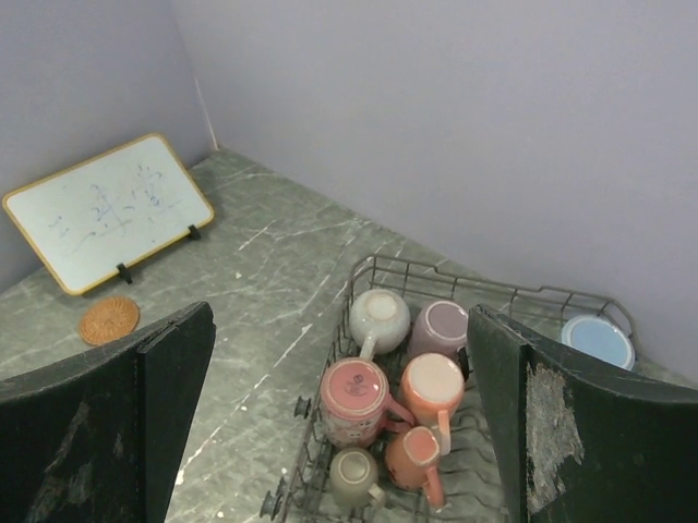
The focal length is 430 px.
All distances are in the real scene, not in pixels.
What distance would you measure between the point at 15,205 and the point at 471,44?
2.579ft

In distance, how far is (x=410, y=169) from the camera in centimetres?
75.8

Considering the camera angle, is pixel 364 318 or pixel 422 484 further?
pixel 364 318

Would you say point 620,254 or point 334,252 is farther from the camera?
point 334,252

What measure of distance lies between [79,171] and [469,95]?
702 mm

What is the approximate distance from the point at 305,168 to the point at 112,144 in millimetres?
394

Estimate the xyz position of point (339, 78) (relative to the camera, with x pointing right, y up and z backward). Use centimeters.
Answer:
(-3.0, 30.5, -72.5)

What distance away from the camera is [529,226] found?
0.682 metres

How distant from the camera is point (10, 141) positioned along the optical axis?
71.6cm

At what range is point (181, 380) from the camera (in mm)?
126

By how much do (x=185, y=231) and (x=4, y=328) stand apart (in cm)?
34.1

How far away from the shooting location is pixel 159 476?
0.363ft

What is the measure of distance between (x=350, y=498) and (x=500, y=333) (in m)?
0.501

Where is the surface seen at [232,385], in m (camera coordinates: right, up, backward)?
(-0.196, -0.200, -0.674)

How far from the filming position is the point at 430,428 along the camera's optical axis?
590mm

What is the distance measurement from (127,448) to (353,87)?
0.706 m

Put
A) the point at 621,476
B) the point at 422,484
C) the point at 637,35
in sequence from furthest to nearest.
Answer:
the point at 422,484 → the point at 637,35 → the point at 621,476

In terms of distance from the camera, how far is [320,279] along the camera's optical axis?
0.809 metres

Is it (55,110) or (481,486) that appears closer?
(481,486)

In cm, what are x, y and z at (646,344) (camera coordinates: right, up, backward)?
(47.1, -14.1, -69.2)

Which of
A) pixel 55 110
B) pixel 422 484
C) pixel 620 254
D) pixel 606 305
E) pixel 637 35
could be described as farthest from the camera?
pixel 55 110

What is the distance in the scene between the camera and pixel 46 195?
0.758 meters

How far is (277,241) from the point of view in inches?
34.28
